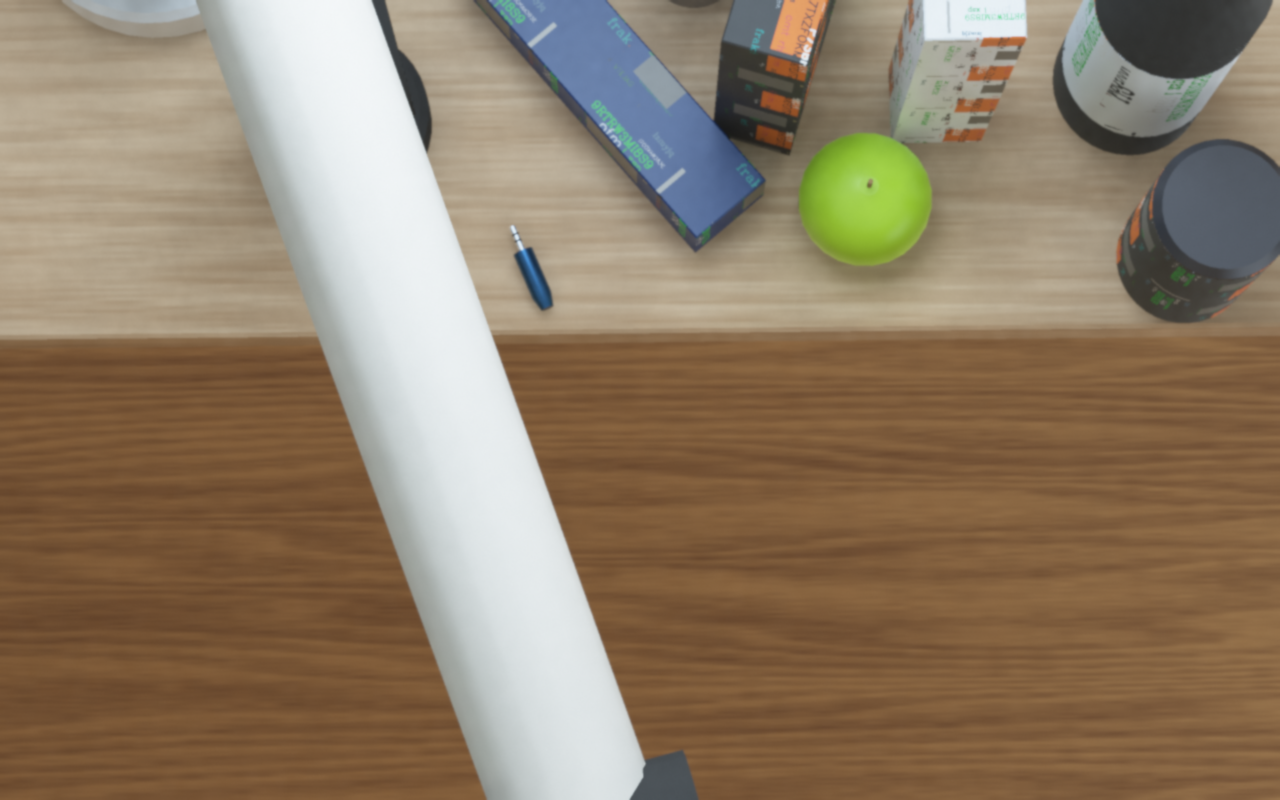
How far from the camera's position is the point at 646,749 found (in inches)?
96.59

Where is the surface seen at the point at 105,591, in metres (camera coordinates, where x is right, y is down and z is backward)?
(-0.410, 0.147, -2.472)

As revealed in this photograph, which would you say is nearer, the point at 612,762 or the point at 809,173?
the point at 612,762

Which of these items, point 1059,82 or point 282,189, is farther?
point 1059,82

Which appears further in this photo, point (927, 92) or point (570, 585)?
point (927, 92)

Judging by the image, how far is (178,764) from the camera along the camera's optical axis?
2.452m

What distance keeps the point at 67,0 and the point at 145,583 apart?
3.093 ft

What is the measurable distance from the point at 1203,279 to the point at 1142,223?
0.045 m

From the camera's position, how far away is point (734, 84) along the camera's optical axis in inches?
59.23

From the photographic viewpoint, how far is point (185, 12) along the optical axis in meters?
1.586

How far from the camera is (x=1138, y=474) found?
2486 mm

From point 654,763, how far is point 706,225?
1.951 feet

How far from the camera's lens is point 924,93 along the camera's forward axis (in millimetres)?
1511

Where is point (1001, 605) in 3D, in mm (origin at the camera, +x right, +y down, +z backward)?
(277, 157, -2470)

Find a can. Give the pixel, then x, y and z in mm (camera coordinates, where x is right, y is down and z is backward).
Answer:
(1202, 231), at (258, -77, -1478)

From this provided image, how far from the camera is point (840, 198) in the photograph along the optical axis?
1.547 m

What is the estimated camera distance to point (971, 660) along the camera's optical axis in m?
2.464

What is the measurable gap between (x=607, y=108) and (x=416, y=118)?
9.3 centimetres
